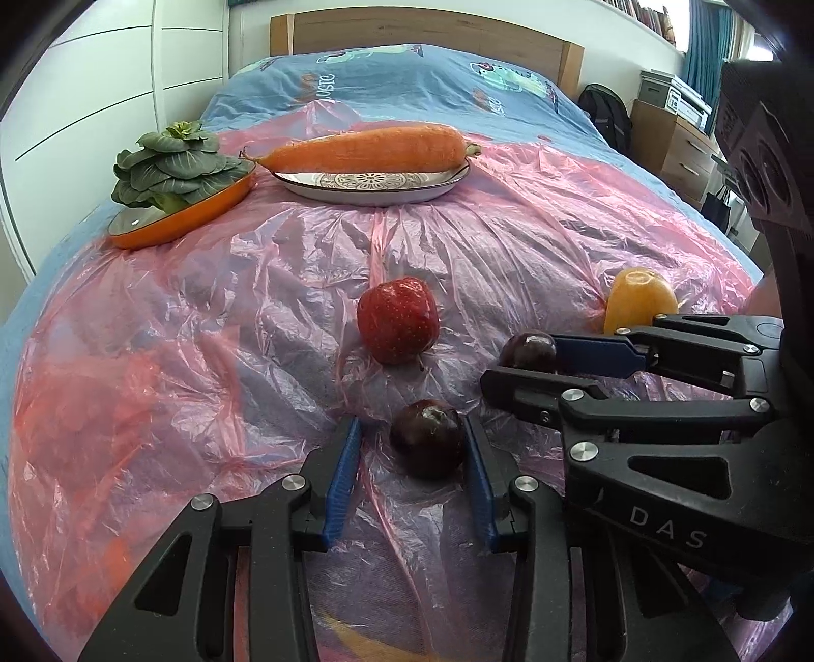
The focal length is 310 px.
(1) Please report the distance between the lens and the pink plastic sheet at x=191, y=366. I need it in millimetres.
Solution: Close to 106 millimeters.
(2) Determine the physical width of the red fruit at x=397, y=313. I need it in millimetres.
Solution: It measures about 31 millimeters.
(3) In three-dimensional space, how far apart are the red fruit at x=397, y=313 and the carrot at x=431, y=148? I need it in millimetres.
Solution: Just about 204 millimeters.
